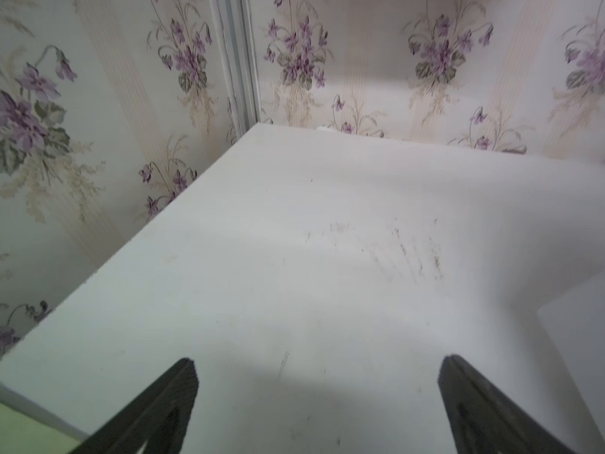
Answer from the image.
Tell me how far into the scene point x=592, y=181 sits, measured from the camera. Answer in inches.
12.2 inches
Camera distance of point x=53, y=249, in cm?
25.4 centimeters
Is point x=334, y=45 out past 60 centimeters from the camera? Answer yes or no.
No
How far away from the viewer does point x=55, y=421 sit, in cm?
15.8 centimeters
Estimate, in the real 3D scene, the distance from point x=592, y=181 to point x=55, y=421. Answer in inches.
22.5 inches
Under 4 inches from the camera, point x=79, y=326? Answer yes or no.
No
